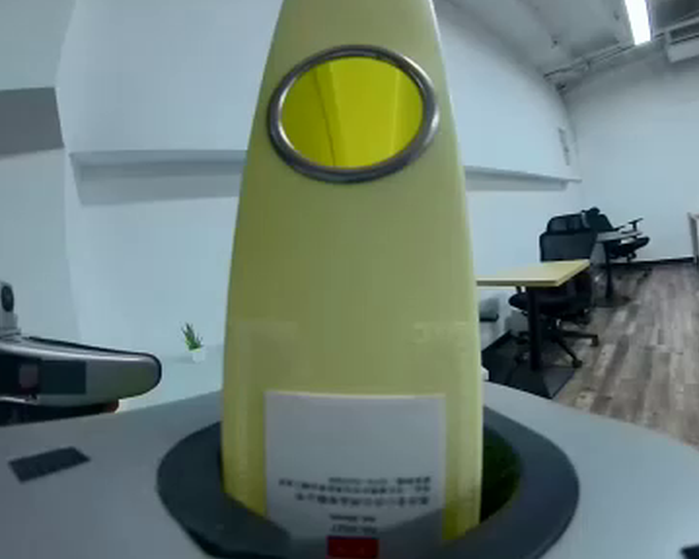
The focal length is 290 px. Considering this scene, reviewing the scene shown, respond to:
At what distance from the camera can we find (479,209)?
7.083 ft

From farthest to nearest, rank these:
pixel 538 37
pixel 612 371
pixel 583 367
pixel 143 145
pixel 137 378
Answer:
pixel 538 37, pixel 583 367, pixel 612 371, pixel 143 145, pixel 137 378

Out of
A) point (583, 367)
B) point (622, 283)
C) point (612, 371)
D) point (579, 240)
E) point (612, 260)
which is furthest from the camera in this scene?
point (612, 260)

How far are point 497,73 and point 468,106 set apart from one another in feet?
2.985

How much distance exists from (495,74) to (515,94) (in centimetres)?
39.6

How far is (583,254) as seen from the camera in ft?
6.234

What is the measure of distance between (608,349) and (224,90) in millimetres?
2797

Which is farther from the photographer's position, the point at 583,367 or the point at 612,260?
the point at 612,260

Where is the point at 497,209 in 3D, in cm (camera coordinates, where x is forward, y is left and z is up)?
(231.0, -128.8, 58.0)

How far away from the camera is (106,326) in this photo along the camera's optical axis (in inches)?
36.81

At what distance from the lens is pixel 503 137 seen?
2.183m

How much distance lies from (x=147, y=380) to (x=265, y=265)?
0.158m

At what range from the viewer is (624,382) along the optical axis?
133.1cm

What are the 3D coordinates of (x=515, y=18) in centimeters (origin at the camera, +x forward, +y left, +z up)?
(200.3, -170.3, 263.0)

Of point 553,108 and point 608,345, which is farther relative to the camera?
point 553,108

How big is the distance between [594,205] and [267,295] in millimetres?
5138

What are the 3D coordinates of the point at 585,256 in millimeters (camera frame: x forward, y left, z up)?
(1889, -1826, 116)

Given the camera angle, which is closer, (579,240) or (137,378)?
(137,378)

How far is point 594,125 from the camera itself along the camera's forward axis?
10.260 ft

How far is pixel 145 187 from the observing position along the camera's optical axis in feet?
3.236

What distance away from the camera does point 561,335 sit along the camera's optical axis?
6.263 ft

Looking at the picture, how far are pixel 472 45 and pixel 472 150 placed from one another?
3.858ft

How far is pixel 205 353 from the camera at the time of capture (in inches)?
39.31
